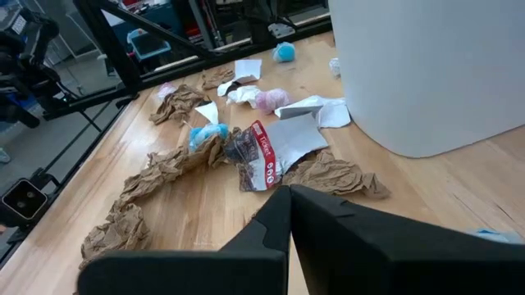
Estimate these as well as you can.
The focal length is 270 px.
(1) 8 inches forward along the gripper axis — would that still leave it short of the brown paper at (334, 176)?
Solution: No
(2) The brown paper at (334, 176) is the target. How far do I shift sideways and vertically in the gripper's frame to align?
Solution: In the gripper frame, pointing the fingers straight at the brown paper at (334, 176) calls for a shift of 58 millimeters to the right and 59 millimeters down.
